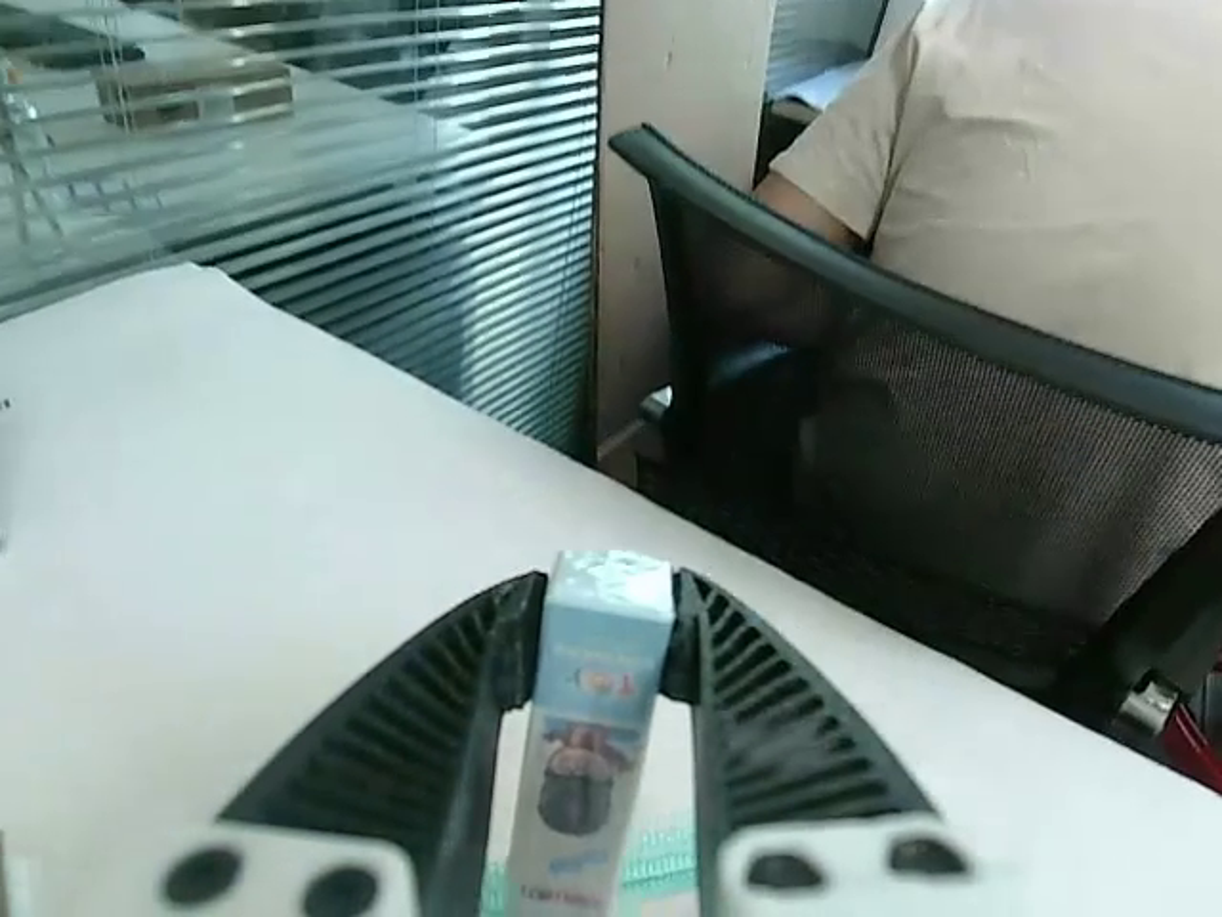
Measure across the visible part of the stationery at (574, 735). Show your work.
Actual size ≈ 1.9 cm
Opposite edges: (530, 726), (646, 750)
Size in the image = √((646 - 530)² + (750 - 726)²) = 118 px
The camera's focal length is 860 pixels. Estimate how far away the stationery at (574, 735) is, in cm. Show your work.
Depth = focal length · actual size / size in the image = 860 · 1.9 / 118 = 13.8 cm
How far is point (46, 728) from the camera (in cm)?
38.4
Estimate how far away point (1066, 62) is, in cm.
62.4
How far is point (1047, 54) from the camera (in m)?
0.63
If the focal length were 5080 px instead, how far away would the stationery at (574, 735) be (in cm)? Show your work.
Depth = focal length · actual size / size in the image = 5080 · 1.9 / 118 = 81.8 cm
